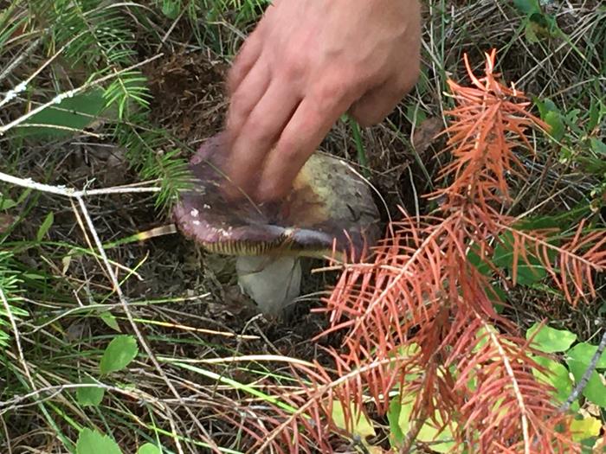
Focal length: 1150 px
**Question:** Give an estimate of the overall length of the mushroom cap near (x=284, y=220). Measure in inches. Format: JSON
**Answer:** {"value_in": 4.9}

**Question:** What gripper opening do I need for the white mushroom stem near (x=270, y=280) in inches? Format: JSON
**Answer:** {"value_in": 1.5}

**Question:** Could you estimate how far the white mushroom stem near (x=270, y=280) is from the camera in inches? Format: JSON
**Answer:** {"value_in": 30.4}

